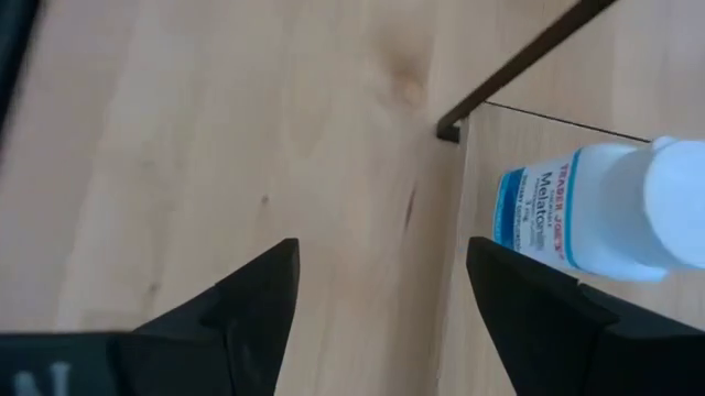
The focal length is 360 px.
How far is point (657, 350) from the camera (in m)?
0.05
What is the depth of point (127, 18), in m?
0.21
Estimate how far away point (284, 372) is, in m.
0.20
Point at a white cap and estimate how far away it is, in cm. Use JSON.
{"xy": [674, 183], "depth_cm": 10.5}
